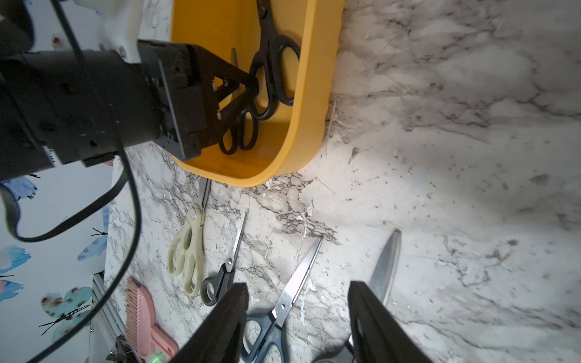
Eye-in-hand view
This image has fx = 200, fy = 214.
Question: Camera view: the smaller dark-handled scissors at (x=216, y=284) left or right of the gripper?
1) left
2) right
Answer: 1

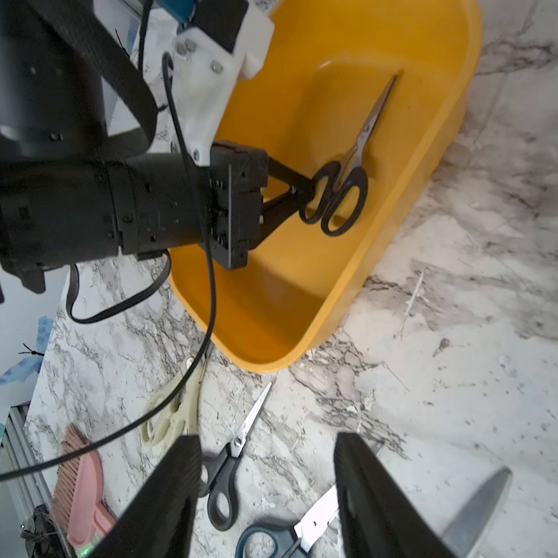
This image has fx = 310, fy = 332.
Question: Camera view: the smaller dark-handled scissors at (x=338, y=187) left or right of the gripper?
1) left
2) right
Answer: 2

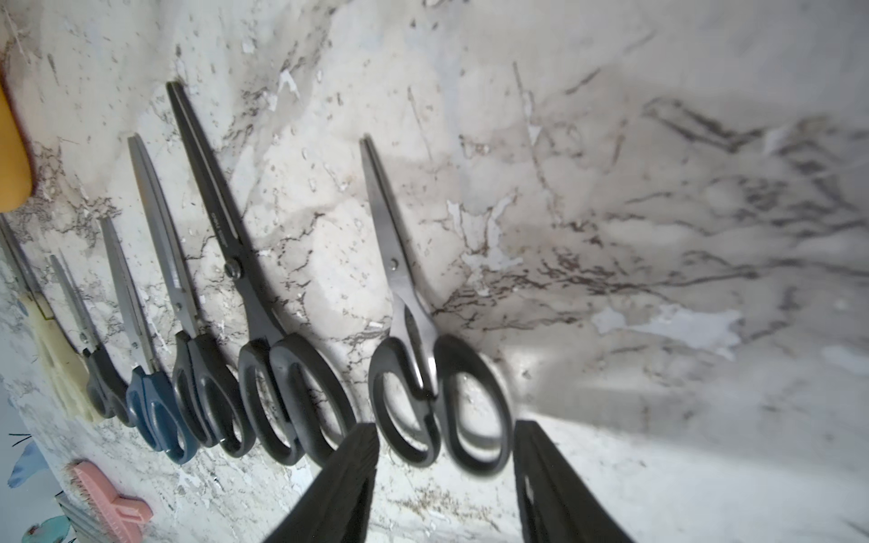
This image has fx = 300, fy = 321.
Question: Camera view: the smaller dark-handled scissors at (x=206, y=385) left or right of the gripper?
1) right
2) left
Answer: 2

